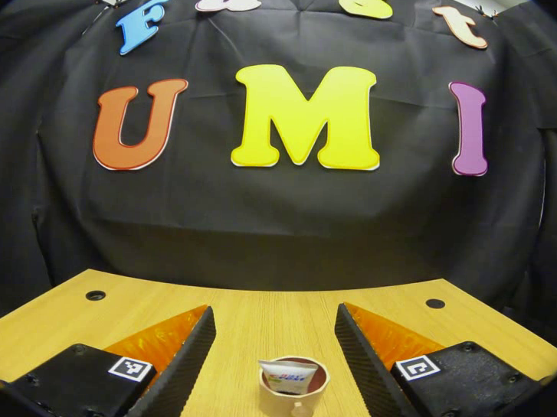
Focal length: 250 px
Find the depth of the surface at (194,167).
21 inches
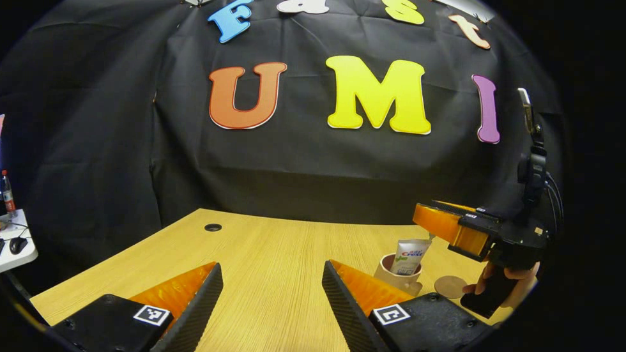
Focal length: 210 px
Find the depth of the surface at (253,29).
23 inches
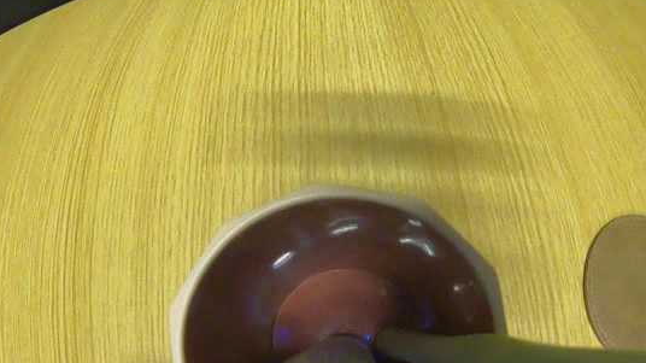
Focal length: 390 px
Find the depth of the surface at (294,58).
11 inches
